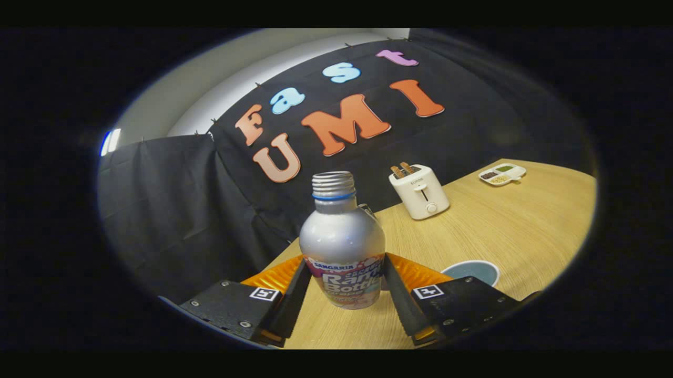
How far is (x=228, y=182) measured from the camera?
103.2 centimetres

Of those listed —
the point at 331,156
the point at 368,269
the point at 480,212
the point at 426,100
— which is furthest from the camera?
the point at 331,156

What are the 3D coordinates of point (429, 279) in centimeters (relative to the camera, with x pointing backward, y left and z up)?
(-8.4, -5.5, -5.9)

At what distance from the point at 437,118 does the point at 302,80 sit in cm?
71.5

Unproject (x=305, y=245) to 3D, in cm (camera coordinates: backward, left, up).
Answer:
(-11.3, 2.4, -3.9)

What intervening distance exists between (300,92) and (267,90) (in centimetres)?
24.7

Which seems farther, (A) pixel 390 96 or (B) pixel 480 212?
(A) pixel 390 96

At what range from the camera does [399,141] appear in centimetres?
71.5

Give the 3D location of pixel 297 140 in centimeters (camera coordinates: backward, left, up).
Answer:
(-85.4, 22.8, 33.6)

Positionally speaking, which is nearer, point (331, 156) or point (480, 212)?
point (480, 212)

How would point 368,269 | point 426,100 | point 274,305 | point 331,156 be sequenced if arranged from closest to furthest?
point 274,305 → point 368,269 → point 426,100 → point 331,156

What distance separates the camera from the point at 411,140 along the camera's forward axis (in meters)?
0.70

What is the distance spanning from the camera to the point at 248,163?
1.01 m

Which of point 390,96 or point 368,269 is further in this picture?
point 390,96

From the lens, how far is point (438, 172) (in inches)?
28.07

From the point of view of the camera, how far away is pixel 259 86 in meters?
0.77

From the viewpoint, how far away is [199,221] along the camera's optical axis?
0.80 m

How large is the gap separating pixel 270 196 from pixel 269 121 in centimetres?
54.4

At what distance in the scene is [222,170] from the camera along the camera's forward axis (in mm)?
1012

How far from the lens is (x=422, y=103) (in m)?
0.60

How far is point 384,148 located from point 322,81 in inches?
20.31

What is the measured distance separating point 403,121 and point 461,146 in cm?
31.5

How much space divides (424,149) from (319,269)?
770 mm
